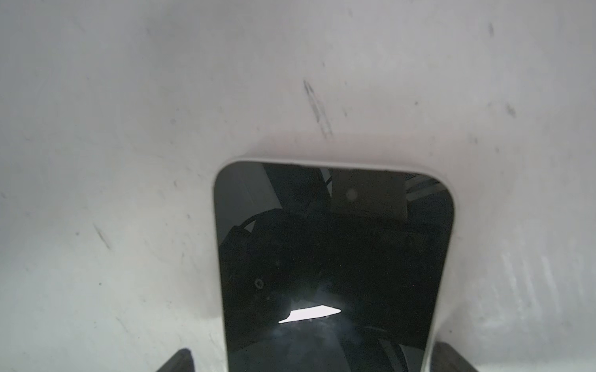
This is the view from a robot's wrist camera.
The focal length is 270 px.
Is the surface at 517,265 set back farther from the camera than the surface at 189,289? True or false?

False.

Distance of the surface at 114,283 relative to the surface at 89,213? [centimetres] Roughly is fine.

3 cm.

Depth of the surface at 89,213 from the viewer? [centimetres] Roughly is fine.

11 cm.

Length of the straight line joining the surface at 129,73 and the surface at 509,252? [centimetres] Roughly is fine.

13 cm.

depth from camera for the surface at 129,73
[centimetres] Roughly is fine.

9 cm.

